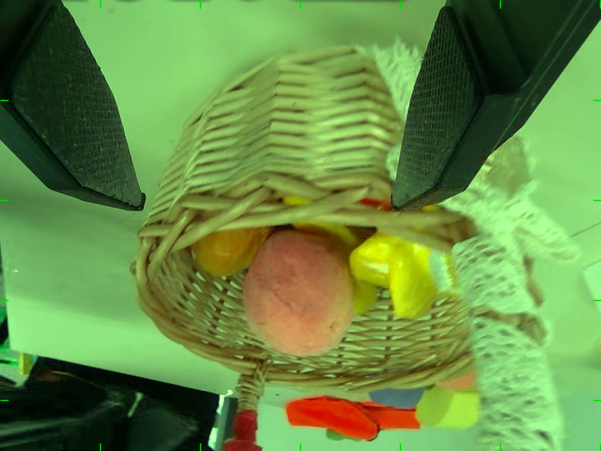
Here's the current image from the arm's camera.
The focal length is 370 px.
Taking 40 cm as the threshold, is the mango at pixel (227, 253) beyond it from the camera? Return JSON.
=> {"value": false}
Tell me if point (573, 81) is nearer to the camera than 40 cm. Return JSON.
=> {"value": true}
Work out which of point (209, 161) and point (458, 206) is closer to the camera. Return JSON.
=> {"value": "point (458, 206)"}
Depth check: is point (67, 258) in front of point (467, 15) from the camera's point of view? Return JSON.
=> {"value": false}
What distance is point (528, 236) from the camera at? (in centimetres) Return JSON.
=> {"value_cm": 11.8}
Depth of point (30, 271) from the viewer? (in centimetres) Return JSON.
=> {"value_cm": 37.6}
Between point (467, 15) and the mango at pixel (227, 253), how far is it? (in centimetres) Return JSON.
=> {"value_cm": 17.3}
